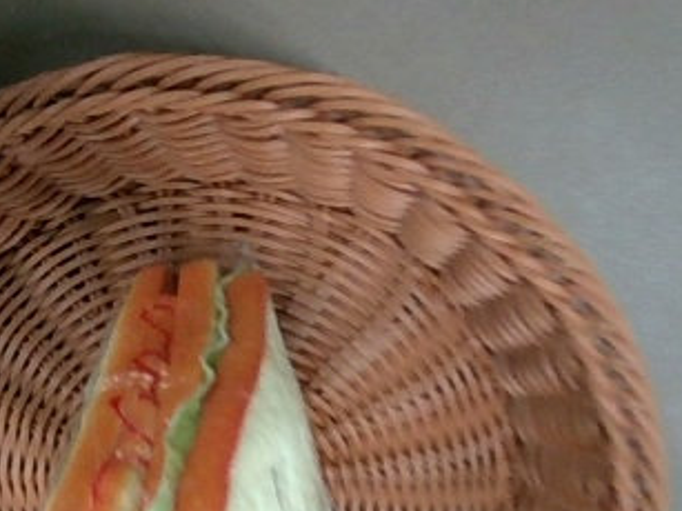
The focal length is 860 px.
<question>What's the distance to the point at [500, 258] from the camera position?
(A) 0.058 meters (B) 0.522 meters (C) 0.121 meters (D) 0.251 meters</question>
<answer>(D) 0.251 meters</answer>
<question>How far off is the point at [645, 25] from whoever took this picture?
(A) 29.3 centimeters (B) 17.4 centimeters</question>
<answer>(A) 29.3 centimeters</answer>
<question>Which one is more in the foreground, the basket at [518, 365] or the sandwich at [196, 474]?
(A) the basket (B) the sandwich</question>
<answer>(B) the sandwich</answer>
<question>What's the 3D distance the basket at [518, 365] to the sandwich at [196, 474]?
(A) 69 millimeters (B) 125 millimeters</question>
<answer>(B) 125 millimeters</answer>
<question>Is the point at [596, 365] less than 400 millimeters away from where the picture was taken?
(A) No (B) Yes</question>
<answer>(B) Yes</answer>
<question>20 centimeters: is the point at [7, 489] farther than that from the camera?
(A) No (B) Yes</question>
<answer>(B) Yes</answer>
